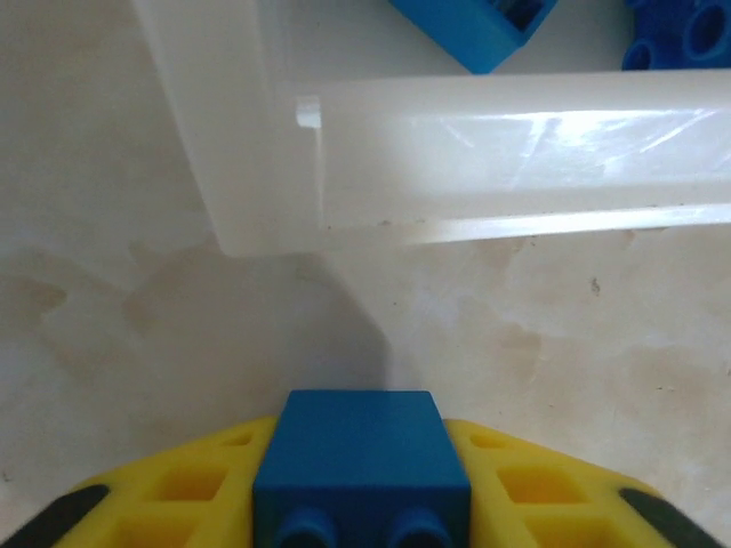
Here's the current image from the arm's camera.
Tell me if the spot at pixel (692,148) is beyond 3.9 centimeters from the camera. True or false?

true

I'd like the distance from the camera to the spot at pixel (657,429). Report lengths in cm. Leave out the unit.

11.4

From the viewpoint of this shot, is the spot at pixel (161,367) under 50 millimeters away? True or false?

false

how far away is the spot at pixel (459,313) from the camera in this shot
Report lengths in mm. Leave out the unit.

104

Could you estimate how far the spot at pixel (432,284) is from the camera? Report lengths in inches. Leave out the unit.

4.0

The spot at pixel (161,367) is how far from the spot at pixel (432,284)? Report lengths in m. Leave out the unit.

0.063

